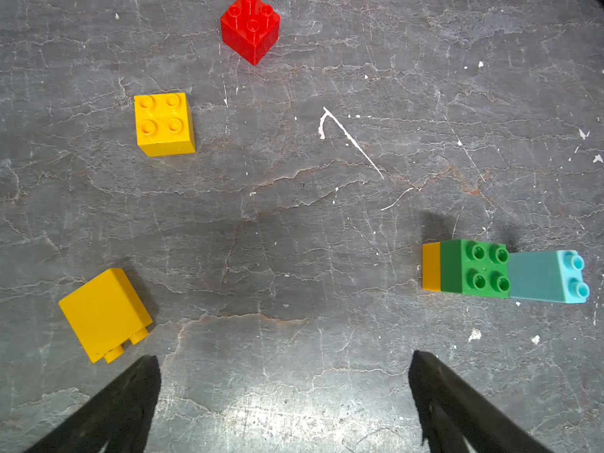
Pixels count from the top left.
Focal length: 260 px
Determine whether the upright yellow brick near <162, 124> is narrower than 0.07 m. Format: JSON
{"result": true}

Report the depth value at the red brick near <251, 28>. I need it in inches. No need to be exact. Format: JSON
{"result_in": 7}

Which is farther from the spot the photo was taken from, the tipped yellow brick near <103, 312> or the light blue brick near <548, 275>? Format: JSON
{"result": "light blue brick"}

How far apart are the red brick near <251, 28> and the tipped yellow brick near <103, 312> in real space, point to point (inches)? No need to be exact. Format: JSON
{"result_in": 8}

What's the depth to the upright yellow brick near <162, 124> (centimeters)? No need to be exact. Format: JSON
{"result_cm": 17}

